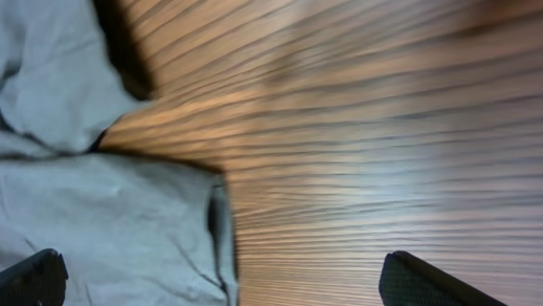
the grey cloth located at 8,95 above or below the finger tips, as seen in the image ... above
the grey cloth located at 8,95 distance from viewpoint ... 26 cm
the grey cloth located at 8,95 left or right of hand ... left
